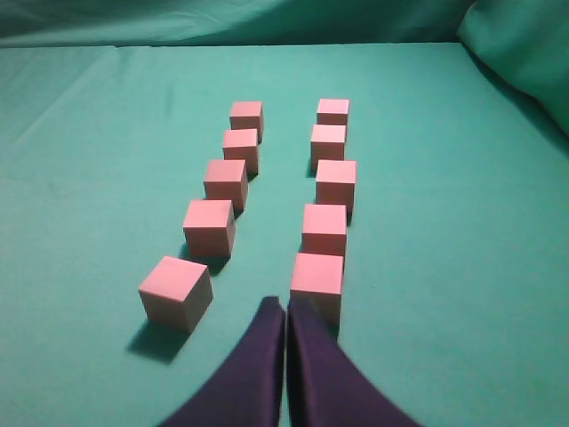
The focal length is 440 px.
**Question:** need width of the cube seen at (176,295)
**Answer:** Maybe 1.7 inches.

